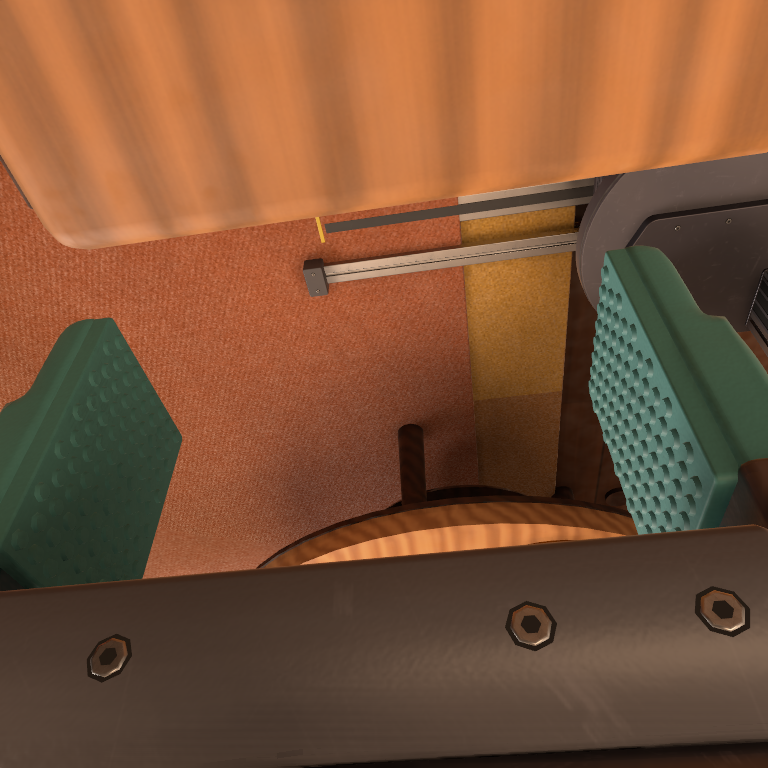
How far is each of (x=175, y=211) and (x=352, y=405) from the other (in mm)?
1265

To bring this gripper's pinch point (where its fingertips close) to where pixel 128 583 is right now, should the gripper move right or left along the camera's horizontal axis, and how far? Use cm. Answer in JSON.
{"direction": "left", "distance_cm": 2.5}

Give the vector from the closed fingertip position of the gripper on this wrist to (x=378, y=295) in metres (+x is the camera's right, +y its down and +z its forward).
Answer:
(-0.008, -0.185, 1.204)

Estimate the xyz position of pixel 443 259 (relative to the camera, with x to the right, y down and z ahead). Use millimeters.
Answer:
(122, -254, 1265)

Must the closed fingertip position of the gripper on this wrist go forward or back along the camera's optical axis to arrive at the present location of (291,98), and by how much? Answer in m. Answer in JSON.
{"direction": "forward", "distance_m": 0.150}

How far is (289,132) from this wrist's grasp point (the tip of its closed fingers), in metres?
0.201

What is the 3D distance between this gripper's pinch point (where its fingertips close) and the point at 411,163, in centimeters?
20.1

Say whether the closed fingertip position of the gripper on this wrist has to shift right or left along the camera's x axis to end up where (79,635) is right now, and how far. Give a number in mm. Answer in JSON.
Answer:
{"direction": "left", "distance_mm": 29}

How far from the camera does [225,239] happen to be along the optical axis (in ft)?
4.050

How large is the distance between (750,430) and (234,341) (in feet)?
4.601

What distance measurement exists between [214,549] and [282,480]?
464mm

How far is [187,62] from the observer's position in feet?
0.887

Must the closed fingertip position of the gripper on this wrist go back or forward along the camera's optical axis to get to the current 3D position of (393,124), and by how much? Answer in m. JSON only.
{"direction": "forward", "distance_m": 0.159}

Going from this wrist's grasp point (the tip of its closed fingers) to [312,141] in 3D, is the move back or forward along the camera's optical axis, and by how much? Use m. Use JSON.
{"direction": "forward", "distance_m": 0.164}

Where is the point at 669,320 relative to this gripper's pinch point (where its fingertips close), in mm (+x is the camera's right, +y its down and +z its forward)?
(48, -4, -35)

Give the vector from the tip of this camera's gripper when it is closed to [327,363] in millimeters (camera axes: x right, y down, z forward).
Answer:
(-131, -43, 1343)

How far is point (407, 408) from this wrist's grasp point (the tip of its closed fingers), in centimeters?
145.9

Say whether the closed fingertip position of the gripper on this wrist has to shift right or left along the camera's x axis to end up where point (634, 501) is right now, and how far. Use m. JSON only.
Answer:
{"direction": "right", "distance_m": 0.050}

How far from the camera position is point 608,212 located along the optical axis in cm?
96.6

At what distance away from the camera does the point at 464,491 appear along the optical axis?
155.1 cm
